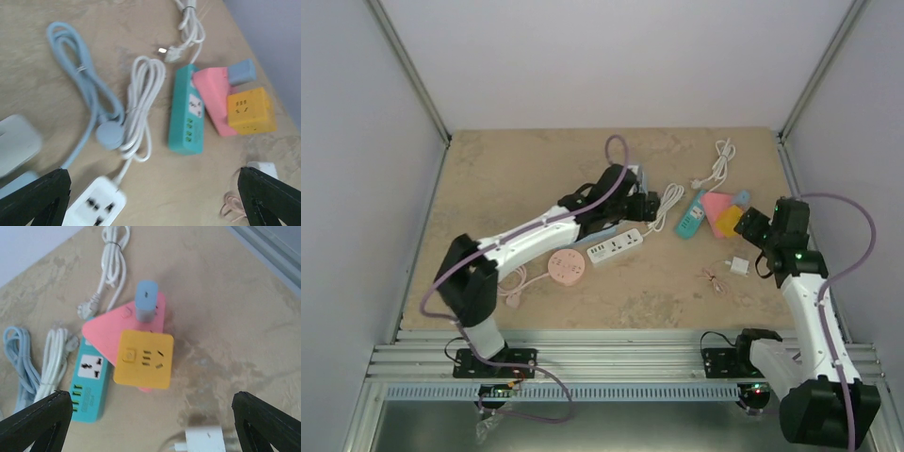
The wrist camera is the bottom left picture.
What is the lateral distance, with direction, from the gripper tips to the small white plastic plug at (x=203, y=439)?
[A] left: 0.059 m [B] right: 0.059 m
B

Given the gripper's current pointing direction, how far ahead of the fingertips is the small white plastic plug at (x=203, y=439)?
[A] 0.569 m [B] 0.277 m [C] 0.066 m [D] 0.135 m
C

